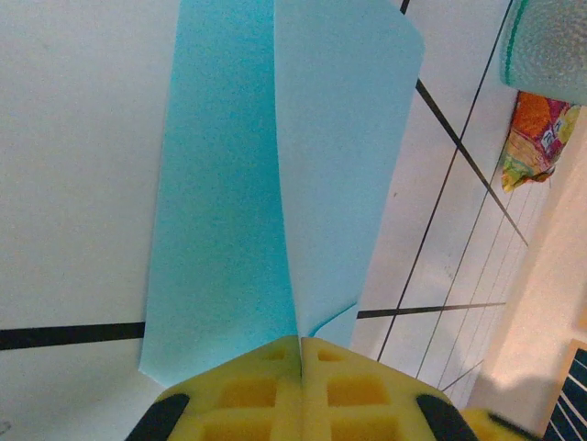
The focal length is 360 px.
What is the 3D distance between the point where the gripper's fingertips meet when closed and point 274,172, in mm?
48

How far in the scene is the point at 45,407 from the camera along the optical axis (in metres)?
0.071

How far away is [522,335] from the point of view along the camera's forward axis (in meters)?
0.634

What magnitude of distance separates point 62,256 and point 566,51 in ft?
0.781

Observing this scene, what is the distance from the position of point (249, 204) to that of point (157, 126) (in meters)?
0.031

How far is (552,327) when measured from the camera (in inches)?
24.12

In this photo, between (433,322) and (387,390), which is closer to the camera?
(387,390)

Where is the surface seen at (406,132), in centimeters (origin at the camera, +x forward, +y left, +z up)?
(15.0, -4.8, 3.7)

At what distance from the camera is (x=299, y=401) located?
0.061 meters

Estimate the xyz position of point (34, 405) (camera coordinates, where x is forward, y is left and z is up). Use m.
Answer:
(0.069, 0.050, -0.035)

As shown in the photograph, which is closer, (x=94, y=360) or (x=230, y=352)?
(x=94, y=360)

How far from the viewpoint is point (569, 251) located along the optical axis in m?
0.615

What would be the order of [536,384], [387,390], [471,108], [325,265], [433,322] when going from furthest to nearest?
[536,384] > [433,322] > [471,108] > [325,265] > [387,390]

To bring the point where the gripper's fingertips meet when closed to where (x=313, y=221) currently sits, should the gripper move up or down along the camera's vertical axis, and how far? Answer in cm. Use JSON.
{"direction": "up", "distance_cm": 3.4}

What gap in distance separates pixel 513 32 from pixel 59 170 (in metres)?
0.235

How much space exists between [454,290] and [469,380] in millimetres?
336

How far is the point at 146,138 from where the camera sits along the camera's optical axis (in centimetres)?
7.0

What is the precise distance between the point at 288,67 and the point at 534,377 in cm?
73.7

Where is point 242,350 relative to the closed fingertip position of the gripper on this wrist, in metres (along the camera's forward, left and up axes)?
(0.016, 0.016, -0.004)

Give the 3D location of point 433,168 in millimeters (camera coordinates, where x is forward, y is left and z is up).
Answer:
(183, -72, 27)

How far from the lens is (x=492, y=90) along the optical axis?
21.5cm

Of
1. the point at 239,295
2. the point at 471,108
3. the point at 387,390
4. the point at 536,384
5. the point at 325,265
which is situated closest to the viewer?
the point at 387,390

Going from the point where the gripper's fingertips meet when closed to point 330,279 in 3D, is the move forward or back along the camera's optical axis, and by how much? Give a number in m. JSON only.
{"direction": "forward", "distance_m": 0.044}

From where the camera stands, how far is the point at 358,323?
0.563ft

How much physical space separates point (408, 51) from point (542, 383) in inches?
27.48

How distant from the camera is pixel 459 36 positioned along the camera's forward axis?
160 mm

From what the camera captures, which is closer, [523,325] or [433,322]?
[433,322]
